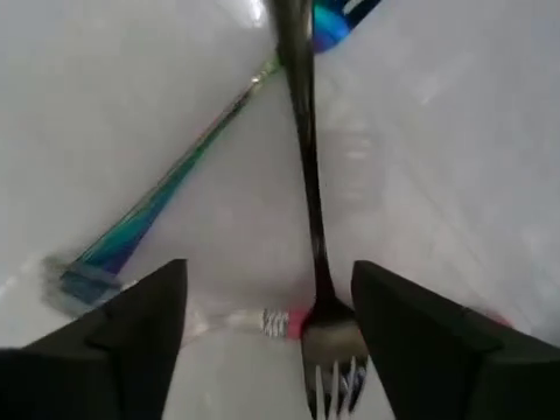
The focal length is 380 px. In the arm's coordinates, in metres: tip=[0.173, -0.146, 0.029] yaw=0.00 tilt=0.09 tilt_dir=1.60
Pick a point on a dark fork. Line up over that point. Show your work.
Dark fork: pixel (312, 200)
Where the gripper would land: (264, 235)
Error right in the image ≈ 0.017 m
Error up in the image ≈ 0.015 m
Image right, in the arm's axes = (cos(yaw), sin(yaw)) = (cos(0.00), sin(0.00)) = (1.000, 0.000)
Image up, in the arm's axes = (-sin(yaw), cos(yaw)) = (0.000, 1.000)
Move = error right * image right + error up * image up = 0.017 * (1.000, 0.000) + 0.015 * (0.000, 1.000) = (0.017, 0.015) m
New position = tip + move = (0.173, -0.146) + (0.017, 0.015) = (0.190, -0.131) m
Length of the move = sqrt(0.017^2 + 0.015^2) = 0.023 m
Already lined up (within 0.02 m)? 0.023 >= 0.02, so no
